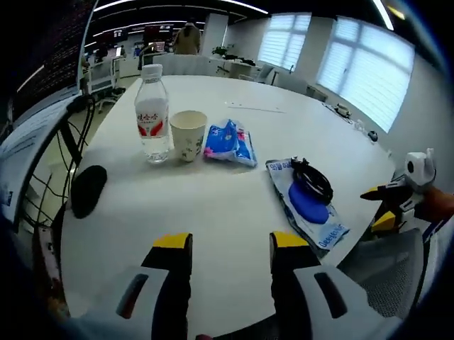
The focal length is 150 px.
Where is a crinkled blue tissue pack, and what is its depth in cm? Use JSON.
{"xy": [225, 142], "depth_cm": 33.7}
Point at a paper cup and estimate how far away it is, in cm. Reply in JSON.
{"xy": [189, 134], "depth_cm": 22.8}
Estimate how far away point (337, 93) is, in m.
1.91
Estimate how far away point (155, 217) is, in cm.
18.7
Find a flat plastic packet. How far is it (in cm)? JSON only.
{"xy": [307, 206], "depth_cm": 24.5}
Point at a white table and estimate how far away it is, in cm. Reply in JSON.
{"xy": [213, 206], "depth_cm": 22.4}
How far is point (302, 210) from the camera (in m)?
0.24
